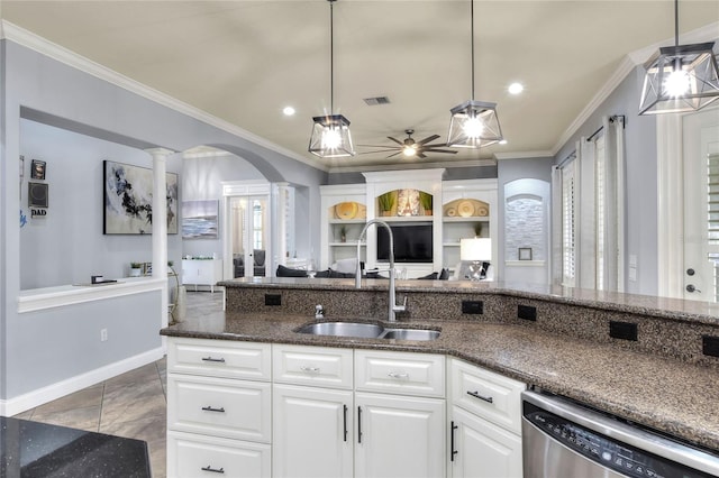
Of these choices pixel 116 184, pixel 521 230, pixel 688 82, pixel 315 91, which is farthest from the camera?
pixel 521 230

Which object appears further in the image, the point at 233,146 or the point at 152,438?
the point at 233,146

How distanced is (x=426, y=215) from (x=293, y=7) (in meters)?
5.56

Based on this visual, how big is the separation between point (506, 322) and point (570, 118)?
374cm

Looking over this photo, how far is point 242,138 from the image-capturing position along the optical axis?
5.50 m

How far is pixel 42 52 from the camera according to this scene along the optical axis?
3.04m

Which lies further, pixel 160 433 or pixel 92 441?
pixel 160 433

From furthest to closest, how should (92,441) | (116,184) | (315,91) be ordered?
1. (116,184)
2. (315,91)
3. (92,441)

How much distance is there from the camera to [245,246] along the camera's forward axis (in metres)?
8.69

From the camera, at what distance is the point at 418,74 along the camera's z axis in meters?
3.60

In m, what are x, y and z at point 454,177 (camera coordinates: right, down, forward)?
(1.79, -1.15, 7.85)

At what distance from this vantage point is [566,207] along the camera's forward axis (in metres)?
5.83

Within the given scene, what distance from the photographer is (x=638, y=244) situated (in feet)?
10.4

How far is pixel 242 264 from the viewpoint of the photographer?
8773 millimetres

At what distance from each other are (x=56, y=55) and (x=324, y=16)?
6.87 feet

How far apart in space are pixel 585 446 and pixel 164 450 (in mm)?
2431

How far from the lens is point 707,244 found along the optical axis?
2.77 m

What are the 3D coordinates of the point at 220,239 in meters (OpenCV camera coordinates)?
(-2.91, 0.01, 8.74)

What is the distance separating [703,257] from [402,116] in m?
3.15

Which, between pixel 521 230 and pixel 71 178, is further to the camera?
pixel 521 230

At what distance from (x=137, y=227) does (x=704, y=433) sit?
19.0 ft

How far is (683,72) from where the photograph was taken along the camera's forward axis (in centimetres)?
167

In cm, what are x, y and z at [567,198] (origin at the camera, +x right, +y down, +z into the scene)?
(290, -57, 581)
